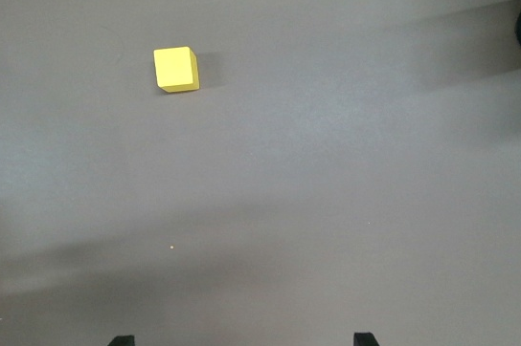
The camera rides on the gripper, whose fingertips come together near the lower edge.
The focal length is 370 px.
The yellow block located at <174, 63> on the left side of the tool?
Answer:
Yes.
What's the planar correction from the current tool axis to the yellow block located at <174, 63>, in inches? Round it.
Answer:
Left by 4 inches and up by 8 inches.
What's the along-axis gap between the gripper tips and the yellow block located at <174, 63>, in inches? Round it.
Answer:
14 inches.
